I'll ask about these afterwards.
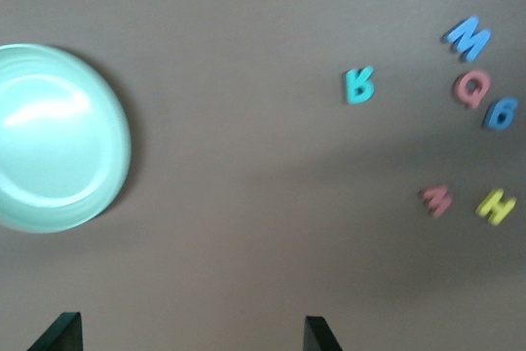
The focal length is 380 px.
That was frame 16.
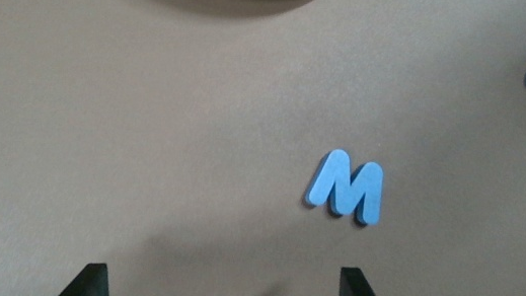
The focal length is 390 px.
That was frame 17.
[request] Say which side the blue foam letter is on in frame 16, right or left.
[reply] right
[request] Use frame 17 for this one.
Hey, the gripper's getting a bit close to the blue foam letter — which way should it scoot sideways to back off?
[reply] left
